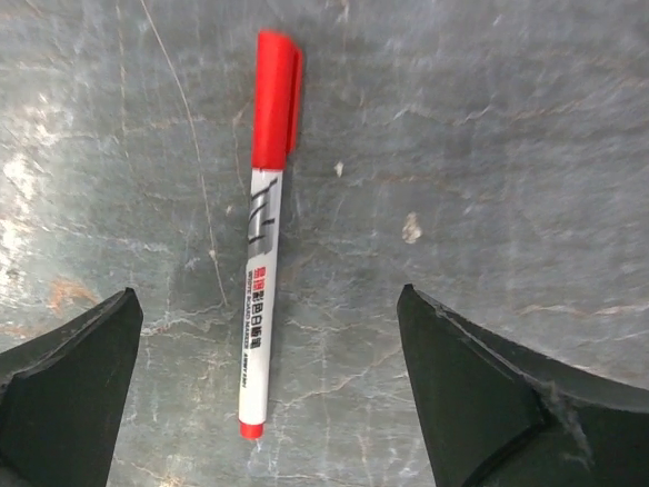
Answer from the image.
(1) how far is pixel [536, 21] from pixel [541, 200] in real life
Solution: 6.0 cm
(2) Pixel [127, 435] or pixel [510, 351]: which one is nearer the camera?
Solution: pixel [510, 351]
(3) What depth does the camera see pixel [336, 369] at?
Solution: 18.6 cm
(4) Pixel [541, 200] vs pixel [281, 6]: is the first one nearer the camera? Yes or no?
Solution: no
